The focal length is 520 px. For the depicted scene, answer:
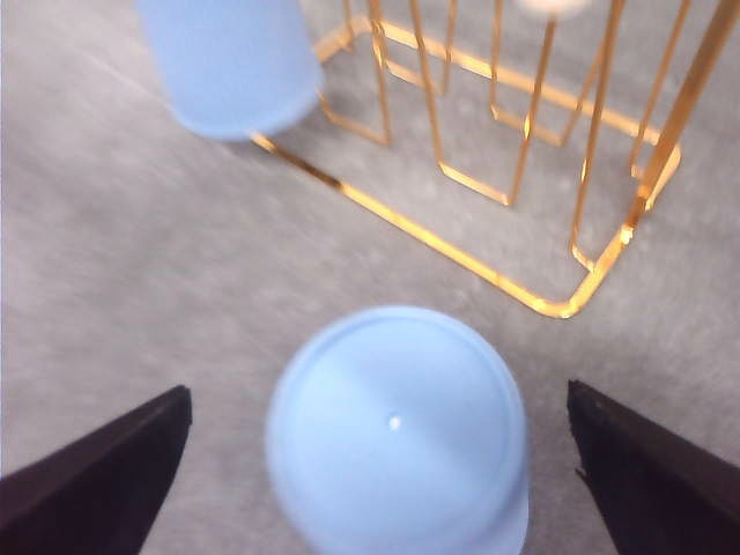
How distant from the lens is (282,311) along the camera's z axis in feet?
0.834

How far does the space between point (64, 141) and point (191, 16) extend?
0.174m

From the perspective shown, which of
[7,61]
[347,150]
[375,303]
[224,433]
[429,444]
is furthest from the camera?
[7,61]

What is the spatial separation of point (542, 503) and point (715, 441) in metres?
0.072

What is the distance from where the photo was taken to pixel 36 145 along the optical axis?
338 millimetres

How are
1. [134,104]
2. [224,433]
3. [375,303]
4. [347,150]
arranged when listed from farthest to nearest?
1. [134,104]
2. [347,150]
3. [375,303]
4. [224,433]

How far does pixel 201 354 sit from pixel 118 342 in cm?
4.4

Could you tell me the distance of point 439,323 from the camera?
121 mm

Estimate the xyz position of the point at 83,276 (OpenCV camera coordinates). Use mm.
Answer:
(-157, 0, 279)

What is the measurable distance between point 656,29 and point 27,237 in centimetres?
39.9

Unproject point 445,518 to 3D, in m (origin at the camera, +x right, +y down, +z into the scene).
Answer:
(0.013, 0.047, 0.102)

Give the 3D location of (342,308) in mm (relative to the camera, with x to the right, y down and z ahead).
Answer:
(-18, 15, 252)

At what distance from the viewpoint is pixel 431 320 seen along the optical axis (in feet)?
0.397

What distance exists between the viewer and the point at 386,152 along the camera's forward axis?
30.2 centimetres

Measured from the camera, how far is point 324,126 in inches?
12.57

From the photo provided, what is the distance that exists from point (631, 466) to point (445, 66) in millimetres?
289

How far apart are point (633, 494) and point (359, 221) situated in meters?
0.208

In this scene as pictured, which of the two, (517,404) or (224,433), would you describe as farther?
(224,433)

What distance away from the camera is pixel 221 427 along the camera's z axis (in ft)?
0.746

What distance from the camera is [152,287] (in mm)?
270

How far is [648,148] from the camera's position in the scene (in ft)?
0.921

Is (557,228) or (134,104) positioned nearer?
(557,228)

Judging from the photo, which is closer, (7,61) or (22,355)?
(22,355)
